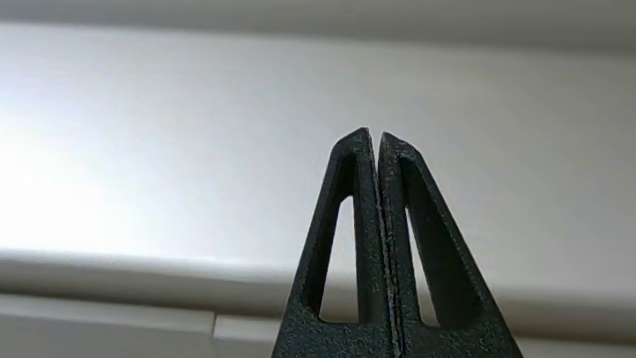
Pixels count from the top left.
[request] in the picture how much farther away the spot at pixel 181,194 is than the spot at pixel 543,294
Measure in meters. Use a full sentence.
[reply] Measured from the camera, the spot at pixel 181,194 sits behind the spot at pixel 543,294 by 0.054 meters.
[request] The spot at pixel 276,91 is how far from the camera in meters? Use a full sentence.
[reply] Along the camera's viewing axis, the spot at pixel 276,91 is 0.453 meters out.
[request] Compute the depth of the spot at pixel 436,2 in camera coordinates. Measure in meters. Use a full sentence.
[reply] The spot at pixel 436,2 lies at roughly 0.508 meters from the camera.
